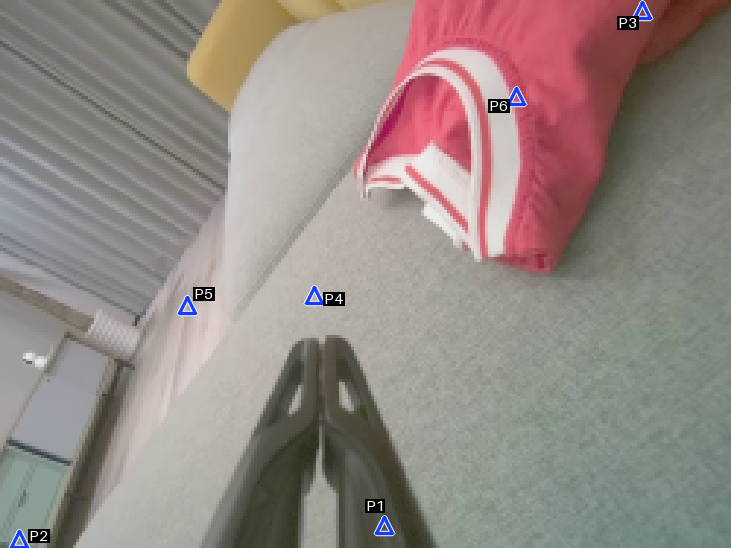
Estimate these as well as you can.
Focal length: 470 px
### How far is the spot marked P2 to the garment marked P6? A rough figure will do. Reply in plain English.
That's roughly 98 inches.

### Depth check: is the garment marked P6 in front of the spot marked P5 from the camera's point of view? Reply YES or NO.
YES

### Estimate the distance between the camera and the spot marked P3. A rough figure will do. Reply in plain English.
7 inches, roughly.

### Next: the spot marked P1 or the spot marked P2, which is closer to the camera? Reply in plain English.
Should be the spot marked P1.

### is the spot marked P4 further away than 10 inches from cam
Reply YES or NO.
YES

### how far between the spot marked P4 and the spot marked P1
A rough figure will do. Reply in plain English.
roughly 11 inches

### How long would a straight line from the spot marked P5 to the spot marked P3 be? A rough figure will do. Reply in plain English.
Somewhere around 109 inches.

